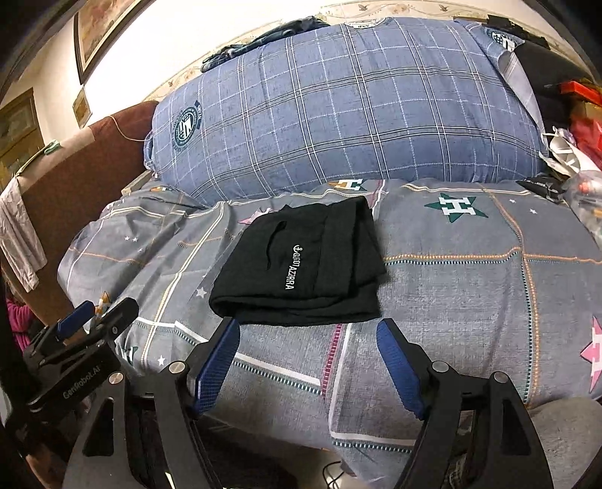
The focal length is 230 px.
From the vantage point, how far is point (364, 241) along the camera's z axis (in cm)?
26.4

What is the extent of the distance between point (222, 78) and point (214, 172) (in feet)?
1.01

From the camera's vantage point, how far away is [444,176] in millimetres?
452

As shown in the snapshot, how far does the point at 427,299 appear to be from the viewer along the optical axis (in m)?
0.22

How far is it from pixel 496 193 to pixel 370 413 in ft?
1.42

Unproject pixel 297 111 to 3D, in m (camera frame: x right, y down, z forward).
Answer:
(-0.022, -0.364, 0.494)

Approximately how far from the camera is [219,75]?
510 millimetres

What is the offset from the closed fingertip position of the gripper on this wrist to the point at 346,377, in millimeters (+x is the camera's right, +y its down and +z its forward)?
(36, 74, 64)

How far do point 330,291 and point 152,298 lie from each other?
0.35 meters

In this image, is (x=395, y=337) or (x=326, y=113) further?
(x=326, y=113)

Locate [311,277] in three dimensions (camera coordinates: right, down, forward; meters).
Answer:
(0.005, 0.021, 0.244)

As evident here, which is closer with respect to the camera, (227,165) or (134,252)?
(134,252)

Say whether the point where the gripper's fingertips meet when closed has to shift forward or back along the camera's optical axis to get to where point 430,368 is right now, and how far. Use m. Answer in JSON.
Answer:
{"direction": "back", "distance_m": 0.059}

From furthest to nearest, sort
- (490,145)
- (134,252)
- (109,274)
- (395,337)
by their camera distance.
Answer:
1. (134,252)
2. (109,274)
3. (490,145)
4. (395,337)

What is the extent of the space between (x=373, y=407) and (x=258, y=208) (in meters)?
0.45

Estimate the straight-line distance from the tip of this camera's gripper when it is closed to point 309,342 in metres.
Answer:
0.12

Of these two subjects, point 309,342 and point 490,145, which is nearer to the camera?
point 309,342

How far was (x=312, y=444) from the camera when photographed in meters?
0.17

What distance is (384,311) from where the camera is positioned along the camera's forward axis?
229 millimetres

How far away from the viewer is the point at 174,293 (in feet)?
1.17

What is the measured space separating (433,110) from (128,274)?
0.83 metres

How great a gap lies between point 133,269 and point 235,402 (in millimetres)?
476

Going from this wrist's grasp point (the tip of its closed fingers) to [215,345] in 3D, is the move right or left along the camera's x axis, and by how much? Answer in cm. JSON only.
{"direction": "left", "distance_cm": 3.9}

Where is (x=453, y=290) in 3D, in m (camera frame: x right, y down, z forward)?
(0.162, 0.036, 0.217)

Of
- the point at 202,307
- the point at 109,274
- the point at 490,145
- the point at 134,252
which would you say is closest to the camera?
the point at 202,307

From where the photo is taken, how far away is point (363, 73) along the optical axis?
1.335ft

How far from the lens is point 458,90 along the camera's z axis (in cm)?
34.2
